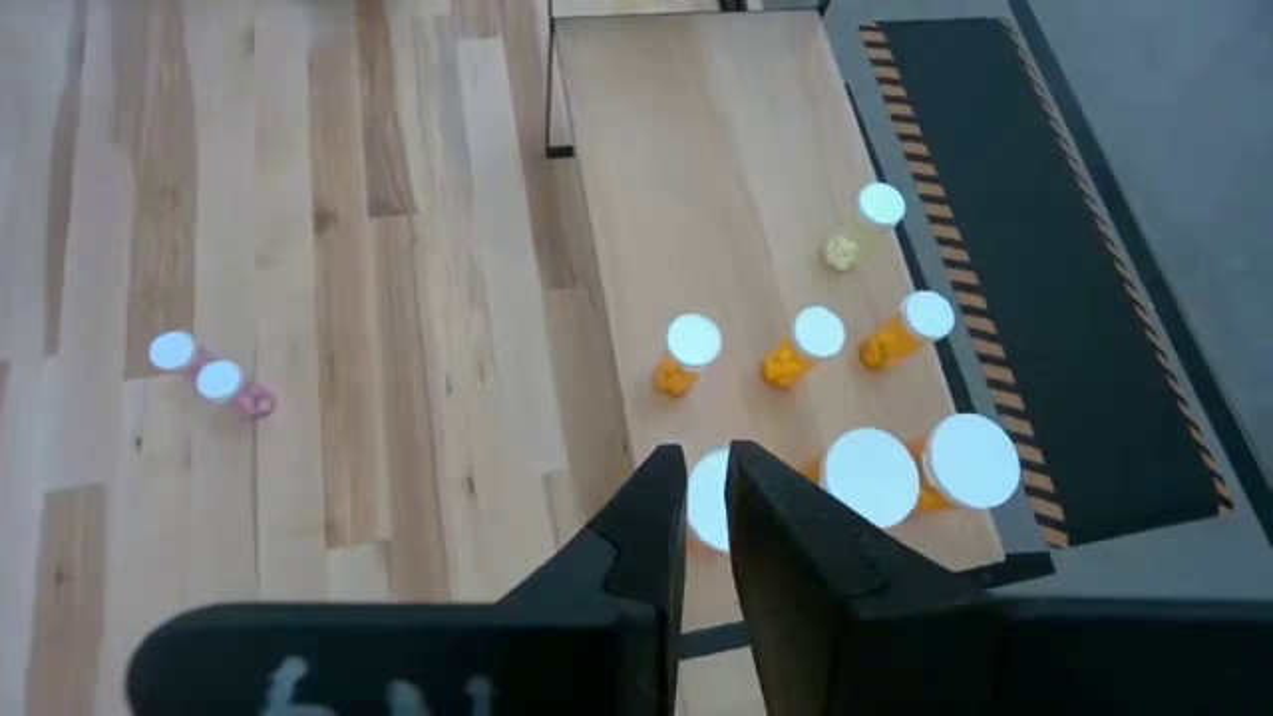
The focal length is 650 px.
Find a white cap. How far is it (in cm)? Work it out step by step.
Location: (868, 464)
Edges: (832, 444), (915, 502)
Size in pixels = √((915 − 832)² + (502 − 444)²) = 101 px
True size ≈ 4.5 cm
Depth = focal length × true size ÷ size in pixels = 650 × 4.5 ÷ 101 = 29.0 cm
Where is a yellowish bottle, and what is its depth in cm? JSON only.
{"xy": [921, 325], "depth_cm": 33.2}
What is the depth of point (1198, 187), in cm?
182.6
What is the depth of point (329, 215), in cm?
52.9
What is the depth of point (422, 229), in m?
0.537
